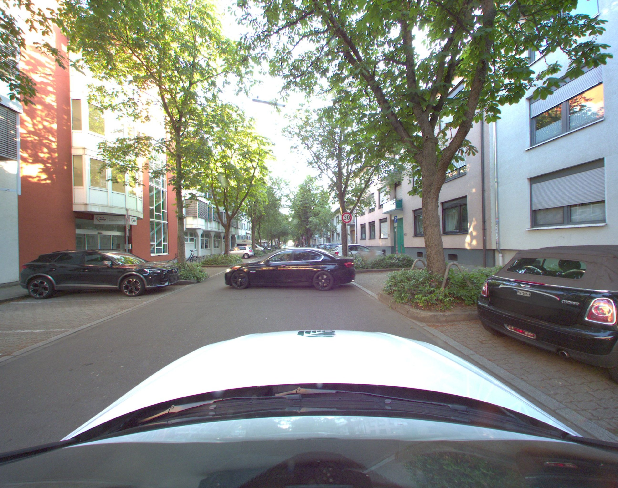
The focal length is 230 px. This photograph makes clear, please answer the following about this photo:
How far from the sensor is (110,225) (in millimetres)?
13655

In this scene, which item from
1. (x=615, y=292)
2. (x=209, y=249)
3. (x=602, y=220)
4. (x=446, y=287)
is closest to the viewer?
(x=615, y=292)

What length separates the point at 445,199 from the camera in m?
13.4

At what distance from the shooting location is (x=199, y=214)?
24.4m

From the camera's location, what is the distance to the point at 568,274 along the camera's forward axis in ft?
9.29

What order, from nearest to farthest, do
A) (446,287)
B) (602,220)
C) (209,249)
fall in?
1. (446,287)
2. (602,220)
3. (209,249)

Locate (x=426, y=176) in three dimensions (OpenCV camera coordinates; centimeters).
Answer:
(257, -148, 527)

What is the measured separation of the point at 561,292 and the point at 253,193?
51.6 feet

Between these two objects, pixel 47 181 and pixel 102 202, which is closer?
pixel 47 181

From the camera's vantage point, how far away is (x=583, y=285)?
258cm

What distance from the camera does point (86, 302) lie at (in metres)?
6.84

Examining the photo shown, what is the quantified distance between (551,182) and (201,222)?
87.4ft

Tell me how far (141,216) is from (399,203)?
60.8 feet

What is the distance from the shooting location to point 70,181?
1168cm

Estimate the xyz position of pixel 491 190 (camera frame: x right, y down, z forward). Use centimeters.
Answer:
(796, -229, 1033)

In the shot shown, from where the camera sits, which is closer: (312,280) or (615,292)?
(615,292)

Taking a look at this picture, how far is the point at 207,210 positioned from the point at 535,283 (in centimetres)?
2828

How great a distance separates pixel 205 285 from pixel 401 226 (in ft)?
51.9

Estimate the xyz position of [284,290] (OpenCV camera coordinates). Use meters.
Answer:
(-0.97, 1.57, 7.68)

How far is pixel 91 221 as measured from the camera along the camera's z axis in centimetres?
1401

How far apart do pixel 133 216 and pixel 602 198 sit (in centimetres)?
2090

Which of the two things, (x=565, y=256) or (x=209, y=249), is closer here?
(x=565, y=256)

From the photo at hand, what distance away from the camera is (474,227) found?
37.3 feet
